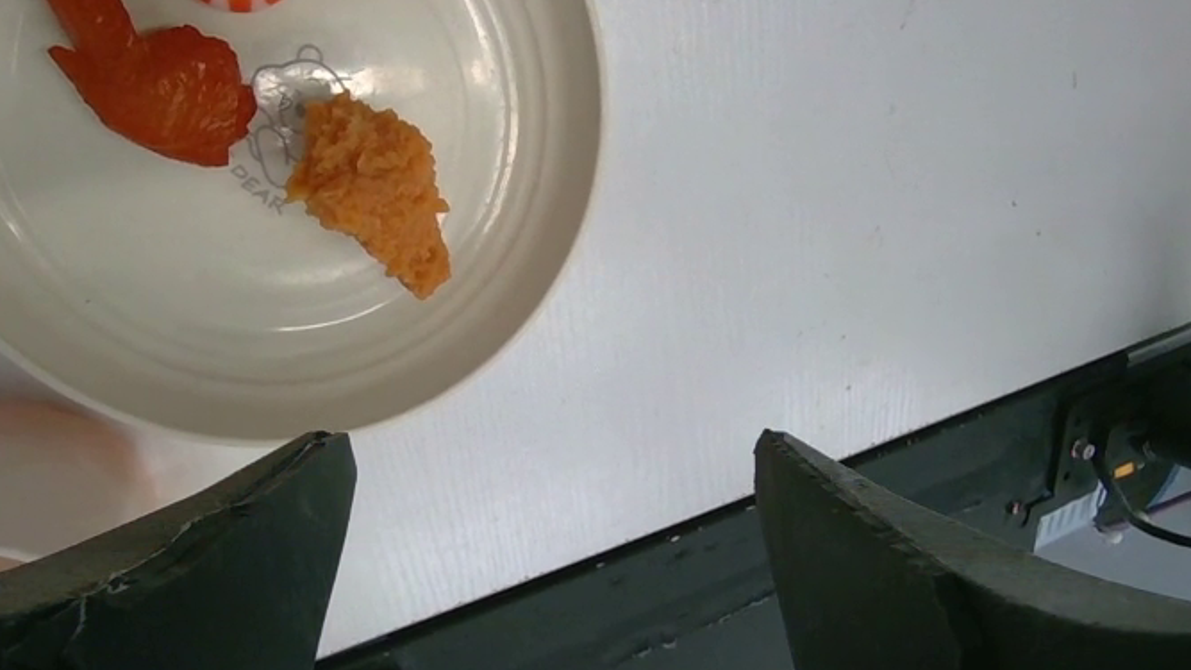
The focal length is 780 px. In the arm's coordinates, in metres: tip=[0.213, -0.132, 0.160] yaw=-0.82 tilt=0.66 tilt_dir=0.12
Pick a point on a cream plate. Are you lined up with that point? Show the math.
Cream plate: pixel (204, 315)
Spot straight below the gripper: (392, 283)
Offset right in the picture ≈ -0.060 m
Offset up in the picture ≈ -0.004 m
Picture right, in the arm's axes = (cos(yaw), sin(yaw)) = (cos(-0.82), sin(-0.82)) = (0.682, -0.731)
Picture up, in the arm's axes = (-sin(yaw), cos(yaw)) = (0.731, 0.682)
Move = offset right × picture right + offset up × picture up = -0.060 × (0.682, -0.731) + (-0.004) × (0.731, 0.682) = (-0.044, 0.041) m
New position = tip + move = (0.213, -0.132) + (-0.044, 0.041) = (0.169, -0.091) m
Length of the move = √((-0.044)² + 0.041²) = 0.060 m
Lined up (within 0.02 m)? 0.060 ≥ 0.02, so no
